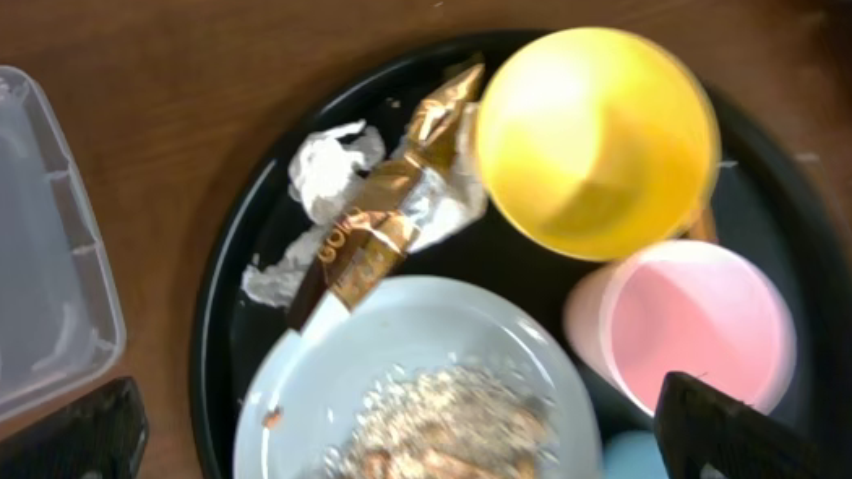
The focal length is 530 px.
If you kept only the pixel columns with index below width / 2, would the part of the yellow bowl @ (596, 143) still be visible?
No
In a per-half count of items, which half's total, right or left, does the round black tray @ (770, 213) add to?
Right
